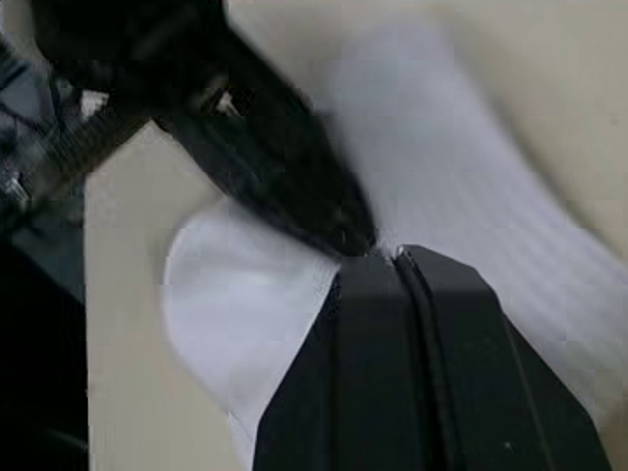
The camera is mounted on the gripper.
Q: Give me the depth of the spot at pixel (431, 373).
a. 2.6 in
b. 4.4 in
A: a. 2.6 in
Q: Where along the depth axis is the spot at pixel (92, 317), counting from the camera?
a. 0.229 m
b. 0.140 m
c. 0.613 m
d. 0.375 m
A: a. 0.229 m
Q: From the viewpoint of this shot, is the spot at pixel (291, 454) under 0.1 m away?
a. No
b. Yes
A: b. Yes
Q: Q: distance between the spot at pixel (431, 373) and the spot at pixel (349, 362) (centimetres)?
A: 0.8 cm
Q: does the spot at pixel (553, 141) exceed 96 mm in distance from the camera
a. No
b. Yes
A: b. Yes
